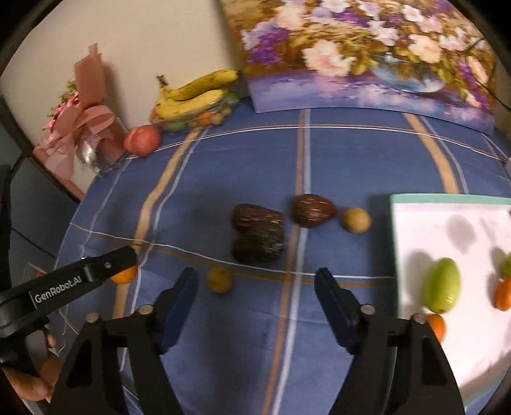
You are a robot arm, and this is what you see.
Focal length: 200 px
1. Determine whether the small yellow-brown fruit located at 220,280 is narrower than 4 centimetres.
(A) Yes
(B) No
A
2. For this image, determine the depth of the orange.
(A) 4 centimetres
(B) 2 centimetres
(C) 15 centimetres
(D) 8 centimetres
C
